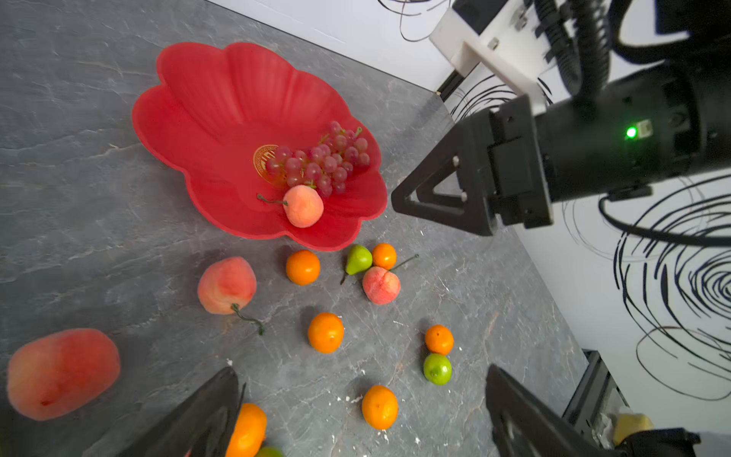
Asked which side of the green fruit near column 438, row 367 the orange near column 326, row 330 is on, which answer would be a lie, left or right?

right

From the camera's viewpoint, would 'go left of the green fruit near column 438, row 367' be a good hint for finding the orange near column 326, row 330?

yes

